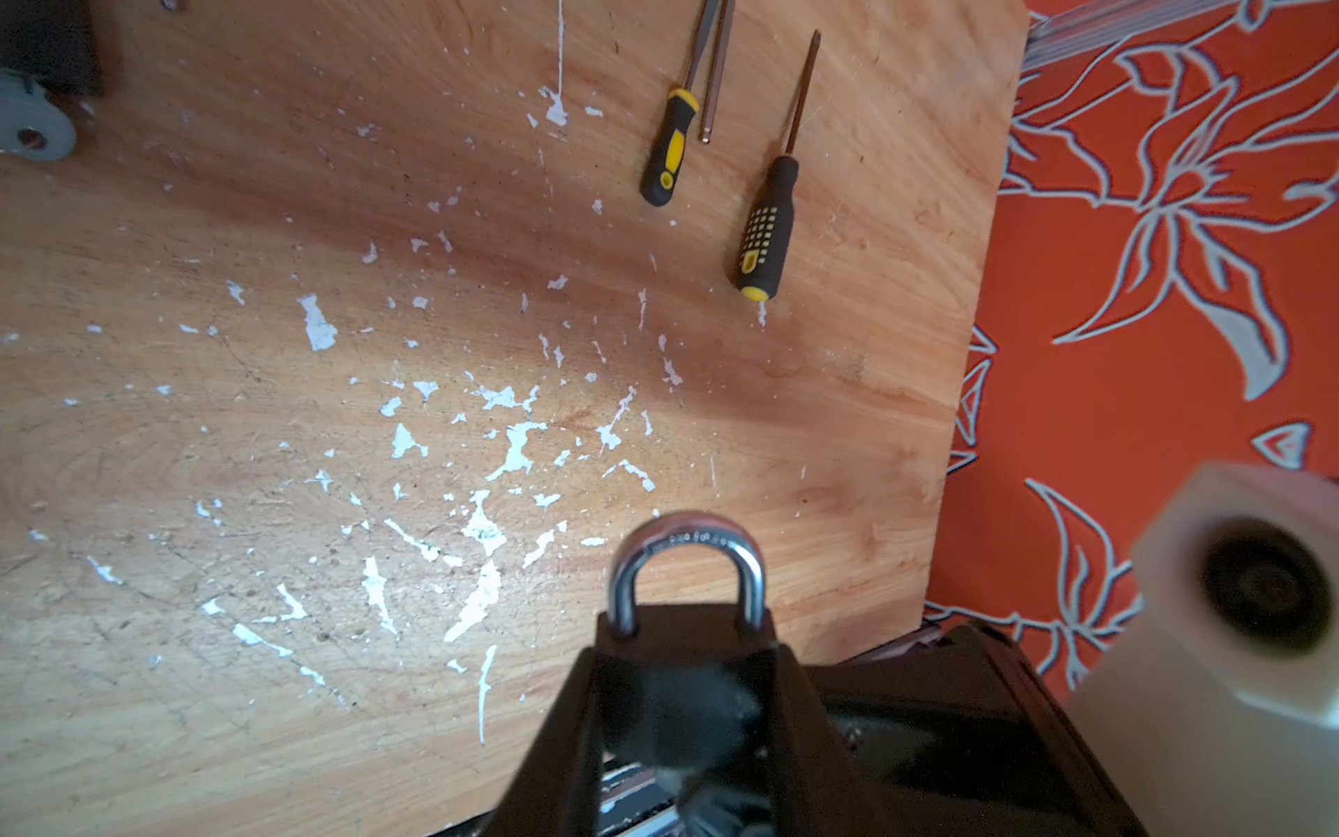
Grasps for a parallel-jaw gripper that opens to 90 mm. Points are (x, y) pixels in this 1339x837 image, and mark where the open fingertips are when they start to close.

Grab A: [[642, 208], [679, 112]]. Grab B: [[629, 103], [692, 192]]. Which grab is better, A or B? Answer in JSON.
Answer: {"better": "B", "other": "finger_hits_object"}

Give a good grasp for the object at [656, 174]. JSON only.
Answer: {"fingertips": [[638, 129], [686, 170]]}

